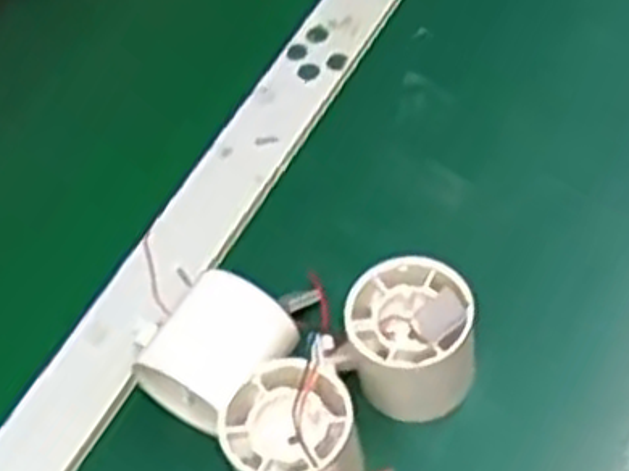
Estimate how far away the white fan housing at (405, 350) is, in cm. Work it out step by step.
Edge pixels: (405, 255), (405, 423)
True size ≈ 7.4 cm
Apparent size = 423 − 255 = 168 px
Focal length ≈ 1090 px
Distance from the camera = focal length × true size ÷ apparent size = 1090 × 7.4 ÷ 168 = 48.0 cm
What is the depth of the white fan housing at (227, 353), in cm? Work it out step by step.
Edge pixels: (264, 291), (165, 410)
True size ≈ 6.9 cm
Apparent size = √((264 − 165)² + (410 − 291)²) = 155 px
Distance from the camera = focal length × true size ÷ apparent size = 1090 × 6.9 ÷ 155 = 48.5 cm
